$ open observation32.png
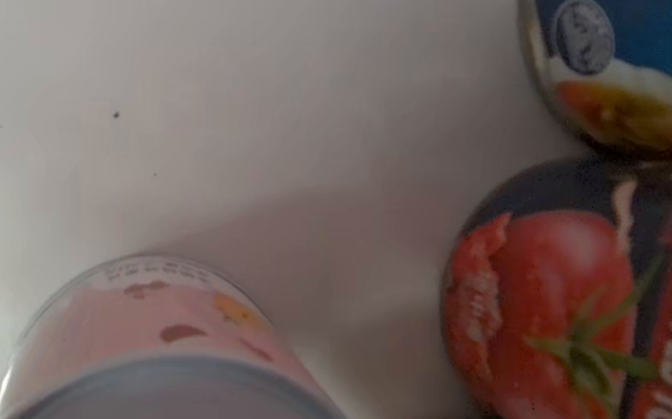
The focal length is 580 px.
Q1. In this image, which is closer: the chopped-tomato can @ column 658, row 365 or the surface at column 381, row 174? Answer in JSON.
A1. {"value": "chopped-tomato can @ column 658, row 365"}

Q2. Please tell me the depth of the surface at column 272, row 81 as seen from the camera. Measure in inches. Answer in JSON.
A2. {"value_in": 5.7}

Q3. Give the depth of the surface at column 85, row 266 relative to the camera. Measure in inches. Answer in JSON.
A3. {"value_in": 5.3}

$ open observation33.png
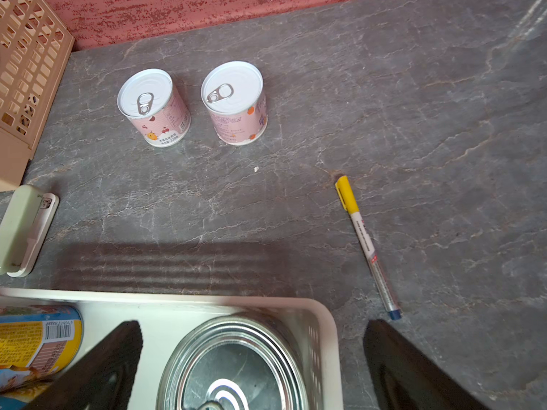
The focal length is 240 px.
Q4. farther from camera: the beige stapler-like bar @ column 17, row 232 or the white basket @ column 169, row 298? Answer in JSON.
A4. {"value": "beige stapler-like bar"}

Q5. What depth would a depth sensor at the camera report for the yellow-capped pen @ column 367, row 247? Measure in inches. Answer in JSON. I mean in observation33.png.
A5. {"value_in": 10.3}

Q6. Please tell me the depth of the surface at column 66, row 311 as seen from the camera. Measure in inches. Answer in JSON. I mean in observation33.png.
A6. {"value_in": 9.5}

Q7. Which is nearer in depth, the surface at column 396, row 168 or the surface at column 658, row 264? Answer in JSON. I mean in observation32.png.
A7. {"value": "surface at column 658, row 264"}

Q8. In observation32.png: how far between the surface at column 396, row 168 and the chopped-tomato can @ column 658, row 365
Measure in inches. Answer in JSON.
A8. {"value_in": 2.7}

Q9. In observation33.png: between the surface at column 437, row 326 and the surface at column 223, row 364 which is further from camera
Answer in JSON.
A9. {"value": "surface at column 437, row 326"}

